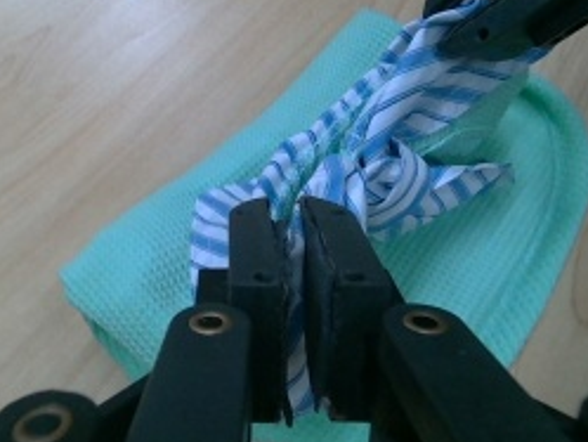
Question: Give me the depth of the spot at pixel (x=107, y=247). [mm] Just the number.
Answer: 180

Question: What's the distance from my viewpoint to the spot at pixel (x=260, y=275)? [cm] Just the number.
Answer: 7.9

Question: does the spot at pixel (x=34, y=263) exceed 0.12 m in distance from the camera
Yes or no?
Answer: Yes.

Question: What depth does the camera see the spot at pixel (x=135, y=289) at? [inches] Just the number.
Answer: 6.7

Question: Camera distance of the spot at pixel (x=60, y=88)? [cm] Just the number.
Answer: 24.0

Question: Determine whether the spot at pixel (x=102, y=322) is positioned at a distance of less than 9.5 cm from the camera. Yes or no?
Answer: No.

